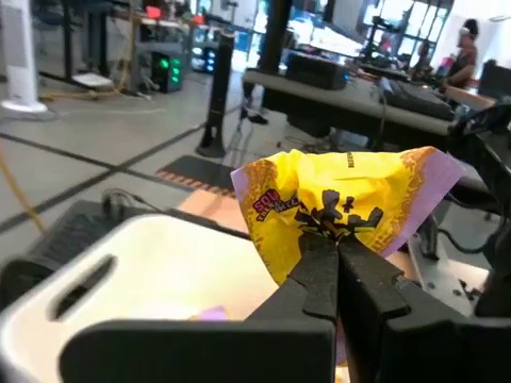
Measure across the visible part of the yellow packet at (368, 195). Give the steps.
Actual span: about 6.7 cm
Opposite edges: (247, 227), (460, 172)
Apparent span = sqrt((460 - 247)^2 + (227 - 172)^2) = 220 px
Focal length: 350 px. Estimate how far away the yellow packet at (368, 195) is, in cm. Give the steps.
Depth = focal length * actual span / apparent span = 350 * 6.7 / 220 = 10.7 cm
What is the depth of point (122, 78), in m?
3.767
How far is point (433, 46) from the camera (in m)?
3.698
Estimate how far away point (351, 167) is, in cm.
10.4
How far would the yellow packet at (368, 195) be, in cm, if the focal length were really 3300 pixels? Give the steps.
Depth = focal length * actual span / apparent span = 3300 * 6.7 / 220 = 100.5 cm
